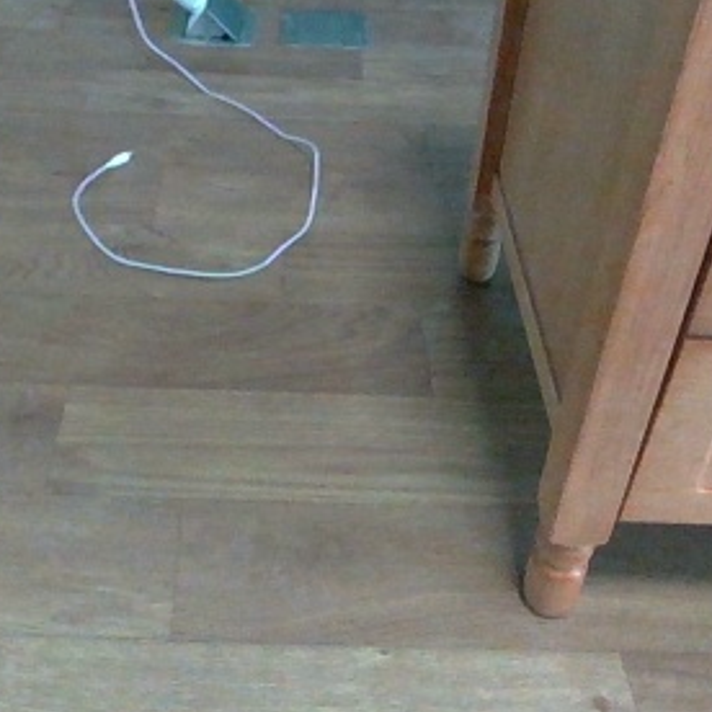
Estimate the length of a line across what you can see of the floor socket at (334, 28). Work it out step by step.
Actual size ≈ 12.4 cm
Opposite edges: (282, 28), (367, 28)
Apparent size = 367 - 282 = 85 px
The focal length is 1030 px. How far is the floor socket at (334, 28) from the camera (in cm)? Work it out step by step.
Depth = focal length × actual size / apparent size = 1030 × 12.4 / 85 = 150.3 cm
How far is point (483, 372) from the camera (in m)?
0.888
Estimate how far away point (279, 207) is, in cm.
109.6
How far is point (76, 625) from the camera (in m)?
0.679
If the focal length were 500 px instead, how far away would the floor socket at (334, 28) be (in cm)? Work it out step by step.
Depth = focal length × actual size / apparent size = 500 × 12.4 / 85 = 72.9 cm
